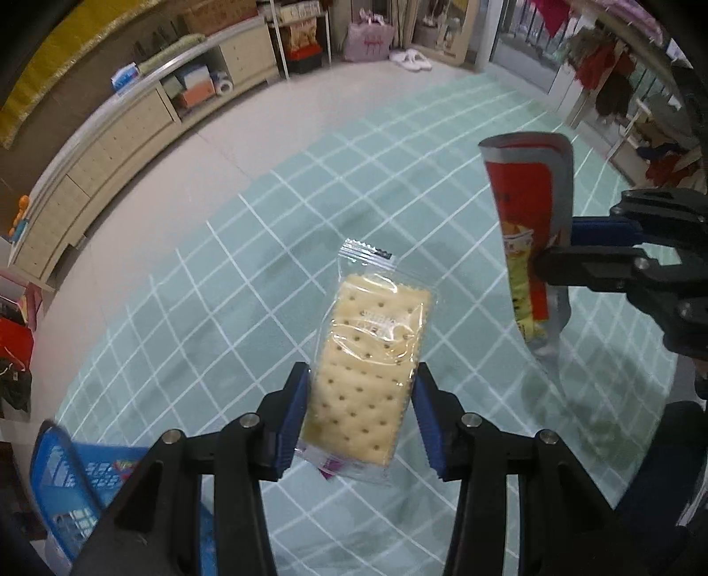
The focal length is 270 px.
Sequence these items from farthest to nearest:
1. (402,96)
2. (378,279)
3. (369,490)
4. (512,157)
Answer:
(402,96), (369,490), (378,279), (512,157)

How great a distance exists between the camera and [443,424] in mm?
75

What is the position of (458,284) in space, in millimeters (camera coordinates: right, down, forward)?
(87, -11, 222)

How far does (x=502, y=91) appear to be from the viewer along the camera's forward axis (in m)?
0.339

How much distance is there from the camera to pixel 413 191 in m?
0.254

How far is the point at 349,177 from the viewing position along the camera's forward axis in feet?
0.856

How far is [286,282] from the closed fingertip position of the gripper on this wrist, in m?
0.122

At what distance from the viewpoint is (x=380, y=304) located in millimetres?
116

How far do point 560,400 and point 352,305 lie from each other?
0.219 m

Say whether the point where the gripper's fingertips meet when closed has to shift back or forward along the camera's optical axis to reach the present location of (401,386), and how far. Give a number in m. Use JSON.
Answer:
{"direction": "back", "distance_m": 0.026}

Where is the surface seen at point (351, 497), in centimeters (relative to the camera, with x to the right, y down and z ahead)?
(-0.5, 15.5, 16.9)

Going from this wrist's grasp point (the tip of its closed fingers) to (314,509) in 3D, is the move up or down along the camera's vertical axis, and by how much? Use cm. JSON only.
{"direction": "down", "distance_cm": 13.3}

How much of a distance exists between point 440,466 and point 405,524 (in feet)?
0.534

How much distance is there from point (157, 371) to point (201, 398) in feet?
0.193

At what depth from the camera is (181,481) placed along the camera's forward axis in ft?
0.155

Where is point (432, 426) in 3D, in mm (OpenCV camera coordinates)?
(25, 42, 79)

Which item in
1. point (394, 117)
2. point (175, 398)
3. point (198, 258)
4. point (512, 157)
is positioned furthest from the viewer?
point (394, 117)

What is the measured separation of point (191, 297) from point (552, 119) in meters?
0.615

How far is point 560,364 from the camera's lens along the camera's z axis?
0.194 m

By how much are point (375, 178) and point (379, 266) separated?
0.170 metres

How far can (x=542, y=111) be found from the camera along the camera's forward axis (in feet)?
1.060

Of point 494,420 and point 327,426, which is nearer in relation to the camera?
point 327,426

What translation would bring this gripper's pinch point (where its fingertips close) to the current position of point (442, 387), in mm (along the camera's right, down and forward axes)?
(66, 35, 65)

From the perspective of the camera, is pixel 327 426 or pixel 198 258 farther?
pixel 198 258

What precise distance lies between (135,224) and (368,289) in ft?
3.834

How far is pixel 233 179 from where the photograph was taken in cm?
83.2

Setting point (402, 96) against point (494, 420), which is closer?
point (494, 420)
